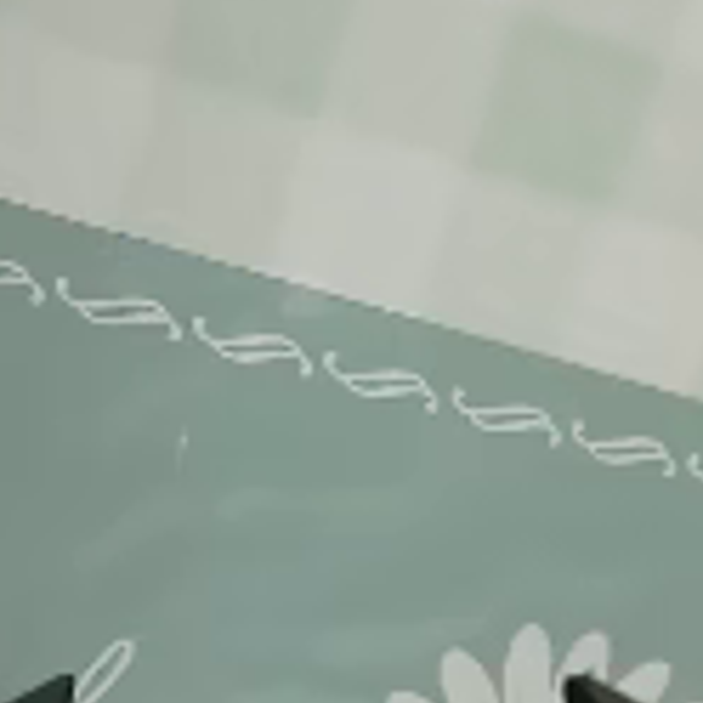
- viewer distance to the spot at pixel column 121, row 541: 35.8 cm
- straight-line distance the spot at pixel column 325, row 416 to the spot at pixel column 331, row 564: 4.4 cm
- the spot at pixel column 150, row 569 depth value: 36.2 cm
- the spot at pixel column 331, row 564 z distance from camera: 36.9 cm
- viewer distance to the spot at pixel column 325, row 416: 35.7 cm
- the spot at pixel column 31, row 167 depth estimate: 32.9 cm
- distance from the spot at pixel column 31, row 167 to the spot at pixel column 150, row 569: 11.5 cm
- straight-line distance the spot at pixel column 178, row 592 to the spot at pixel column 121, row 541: 2.2 cm
